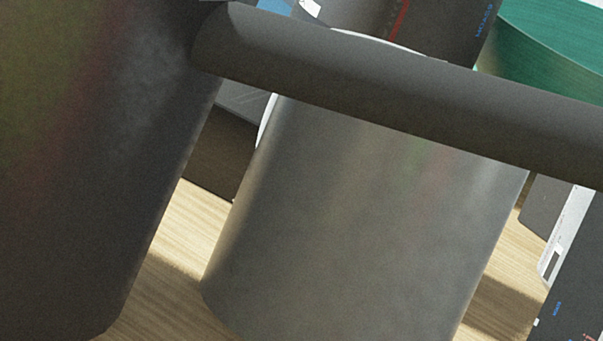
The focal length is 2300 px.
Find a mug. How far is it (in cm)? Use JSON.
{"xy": [355, 231], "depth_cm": 72.4}
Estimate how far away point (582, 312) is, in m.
0.80
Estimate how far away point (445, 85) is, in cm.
62.2
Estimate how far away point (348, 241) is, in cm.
72.6
